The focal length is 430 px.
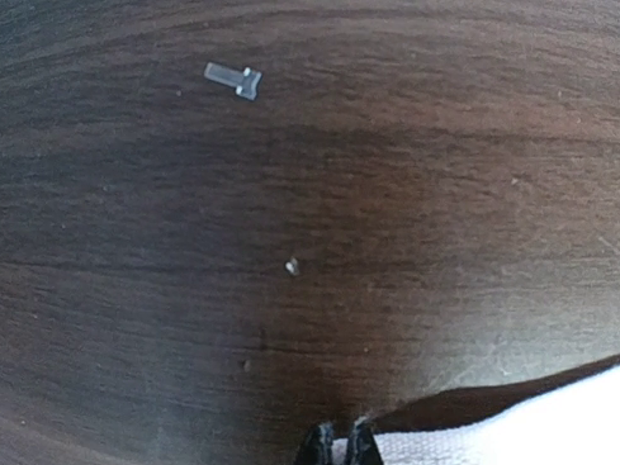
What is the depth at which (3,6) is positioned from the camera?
9.7 centimetres

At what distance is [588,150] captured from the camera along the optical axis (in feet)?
0.291

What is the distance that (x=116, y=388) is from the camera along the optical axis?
103 millimetres

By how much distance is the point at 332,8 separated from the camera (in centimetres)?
9.1

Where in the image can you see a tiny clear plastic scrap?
[232,79]

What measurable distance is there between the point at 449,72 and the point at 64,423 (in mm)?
144

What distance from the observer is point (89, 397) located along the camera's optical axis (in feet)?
0.342

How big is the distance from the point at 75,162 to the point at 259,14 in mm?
60

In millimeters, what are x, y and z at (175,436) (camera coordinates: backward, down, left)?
(-103, 55, 37)

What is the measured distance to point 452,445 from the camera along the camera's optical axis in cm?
9.6

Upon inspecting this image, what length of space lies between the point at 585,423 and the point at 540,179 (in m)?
0.070

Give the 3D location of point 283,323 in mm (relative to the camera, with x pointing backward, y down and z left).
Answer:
(-98, 21, 6)

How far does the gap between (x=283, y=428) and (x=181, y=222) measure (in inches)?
2.24

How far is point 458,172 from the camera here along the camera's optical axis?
92mm

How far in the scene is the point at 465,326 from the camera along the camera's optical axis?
0.095 metres
